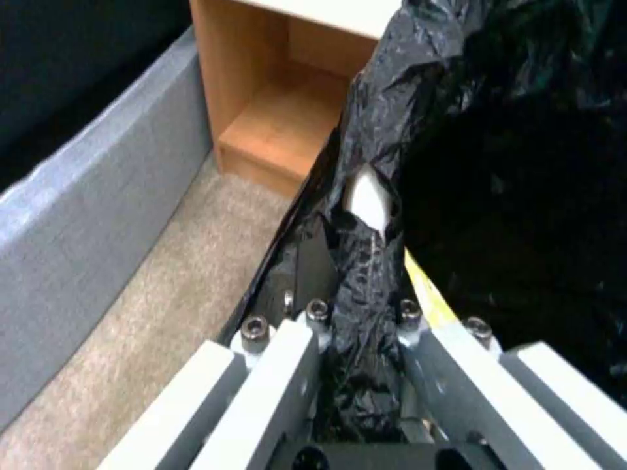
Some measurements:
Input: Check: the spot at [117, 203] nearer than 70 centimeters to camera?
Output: yes
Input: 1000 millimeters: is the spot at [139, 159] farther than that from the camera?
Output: no
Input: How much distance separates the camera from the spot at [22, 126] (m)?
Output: 0.377 meters
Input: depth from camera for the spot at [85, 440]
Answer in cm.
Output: 40.0 centimeters
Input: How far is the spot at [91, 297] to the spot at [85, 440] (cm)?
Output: 14.2 centimeters
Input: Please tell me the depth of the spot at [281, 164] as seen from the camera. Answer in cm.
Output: 59.3 centimeters
